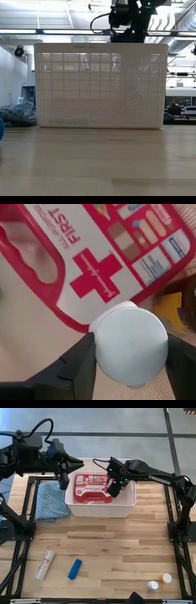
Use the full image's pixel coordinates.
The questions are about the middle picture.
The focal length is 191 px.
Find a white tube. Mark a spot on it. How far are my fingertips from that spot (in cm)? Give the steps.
Where the fingertips would meet: pixel (131, 340), depth ≈ 10.9 cm
White tube: pixel (130, 344), depth ≈ 9.7 cm
Forward = object depth − fingertip depth = 9.7 − 10.9 = -1.2 cm
Right of the fingertips ≈ -0.2 cm
Down from the fingertips ≈ 0.0 cm
Total distance = √(forward² + right² + down²) = √((-1.2)² + (-0.2)² + 0.0²) = 1.2 cm
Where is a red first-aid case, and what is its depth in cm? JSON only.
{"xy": [99, 254], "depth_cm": 18.2}
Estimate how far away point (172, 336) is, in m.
0.100
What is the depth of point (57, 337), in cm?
25.9
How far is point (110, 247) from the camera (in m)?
0.183
